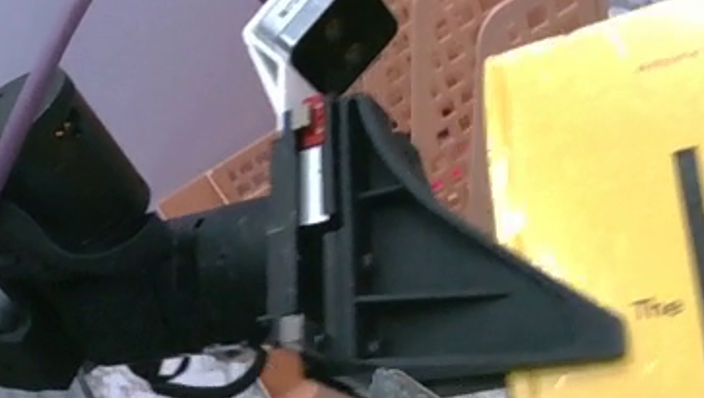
The 3D distance between the surface at <363, 259> and the surface at <406, 84> comes to 16 inches.
The image puts the surface at <662, 160> at a depth of 11 inches.
Of the surface at <650, 348> and the surface at <406, 84>, the camera is farther from the surface at <406, 84>.
Out of the surface at <437, 134> and the surface at <249, 268>, closest to the camera is the surface at <249, 268>.
